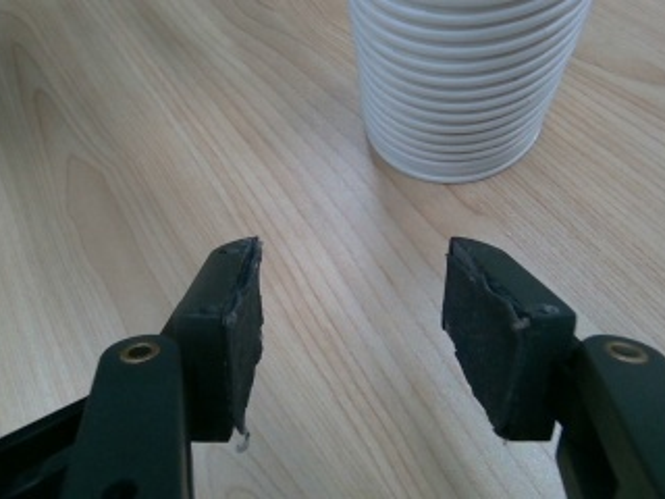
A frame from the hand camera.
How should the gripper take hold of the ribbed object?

Gently, by its sides, without squeezing hard.

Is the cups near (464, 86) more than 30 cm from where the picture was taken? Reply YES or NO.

NO

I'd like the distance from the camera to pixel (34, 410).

17.0 cm

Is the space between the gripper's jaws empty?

Yes, nothing is held between them.

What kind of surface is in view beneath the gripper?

It is a light surface with a wood-grain pattern.

